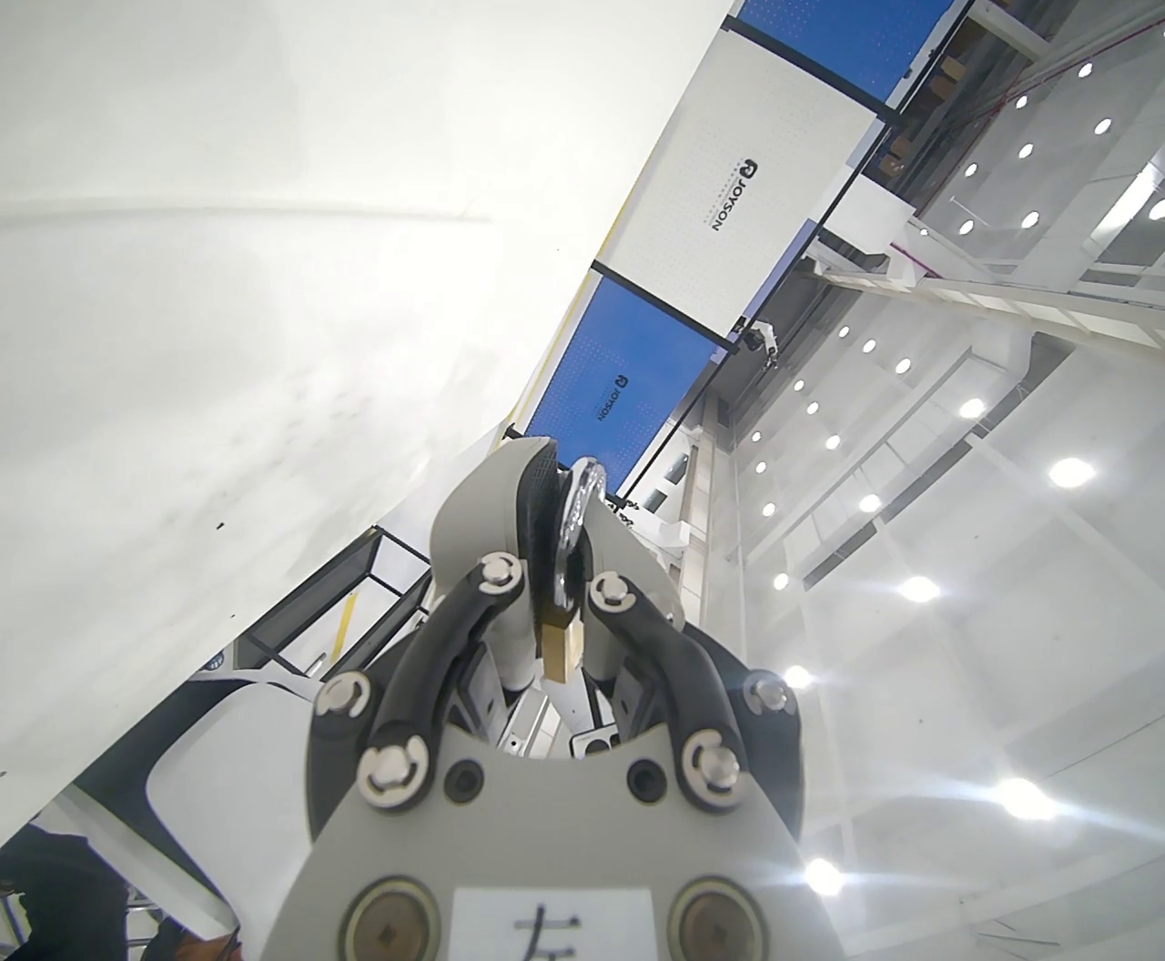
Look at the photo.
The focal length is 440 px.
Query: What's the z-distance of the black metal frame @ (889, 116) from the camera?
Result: ~78.2 inches
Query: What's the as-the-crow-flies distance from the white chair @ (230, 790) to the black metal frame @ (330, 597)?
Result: ~78.1 inches
